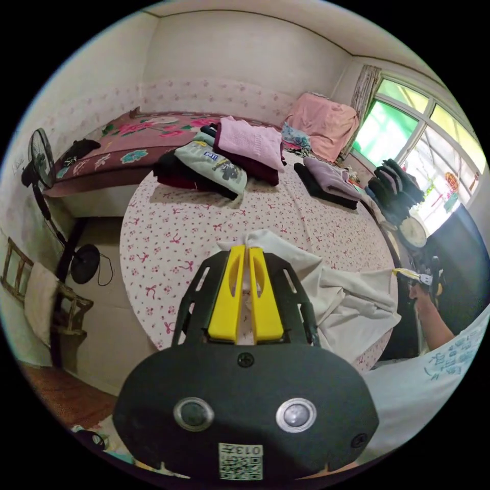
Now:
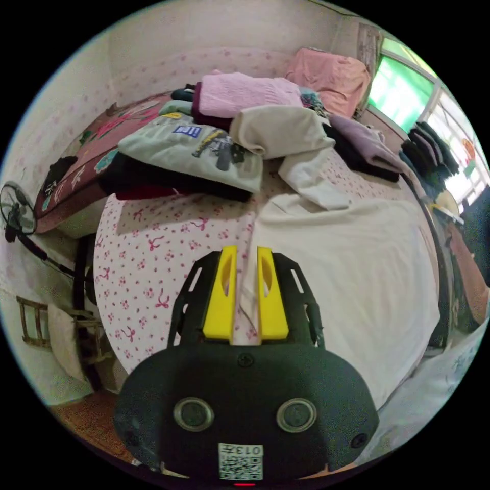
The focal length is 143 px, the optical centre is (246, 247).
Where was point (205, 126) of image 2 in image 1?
[220, 155]
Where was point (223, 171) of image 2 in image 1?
[225, 180]
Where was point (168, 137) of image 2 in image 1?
[201, 156]
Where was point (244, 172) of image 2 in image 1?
[235, 183]
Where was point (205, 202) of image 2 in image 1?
[211, 197]
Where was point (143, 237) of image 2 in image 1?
[169, 206]
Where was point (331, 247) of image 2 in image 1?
[282, 232]
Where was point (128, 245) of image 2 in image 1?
[158, 209]
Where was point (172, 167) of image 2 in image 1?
[200, 172]
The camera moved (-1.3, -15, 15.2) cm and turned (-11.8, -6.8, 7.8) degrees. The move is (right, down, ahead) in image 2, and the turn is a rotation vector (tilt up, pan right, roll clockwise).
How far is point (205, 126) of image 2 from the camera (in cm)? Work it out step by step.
In image 1: (220, 155)
Lens distortion: too large to triangulate
Estimated depth: about 18.3 cm
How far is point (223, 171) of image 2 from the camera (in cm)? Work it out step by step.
In image 1: (225, 180)
Lens distortion: too large to triangulate
Estimated depth: about 19.1 cm
